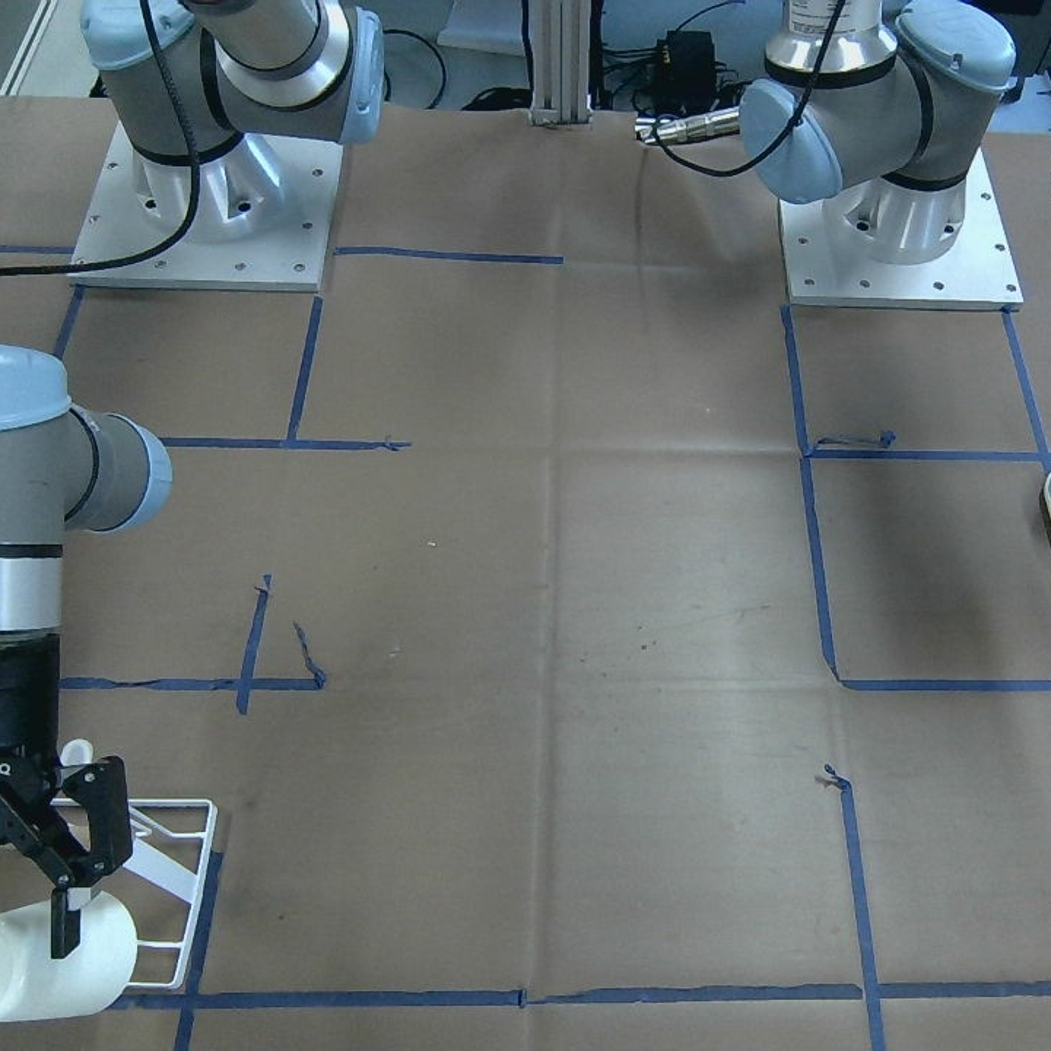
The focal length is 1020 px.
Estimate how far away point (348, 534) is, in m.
0.913
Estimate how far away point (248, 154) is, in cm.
103.5
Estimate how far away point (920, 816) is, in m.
0.816
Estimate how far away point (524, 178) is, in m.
1.152
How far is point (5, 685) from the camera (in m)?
0.522
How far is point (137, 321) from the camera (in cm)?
102.9
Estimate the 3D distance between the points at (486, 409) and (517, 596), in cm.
20.5
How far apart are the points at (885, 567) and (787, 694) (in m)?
0.160
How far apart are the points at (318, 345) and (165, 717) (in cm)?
39.9
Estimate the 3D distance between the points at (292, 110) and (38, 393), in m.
0.468
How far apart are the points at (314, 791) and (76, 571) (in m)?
0.302
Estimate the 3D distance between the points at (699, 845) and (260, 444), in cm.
54.3
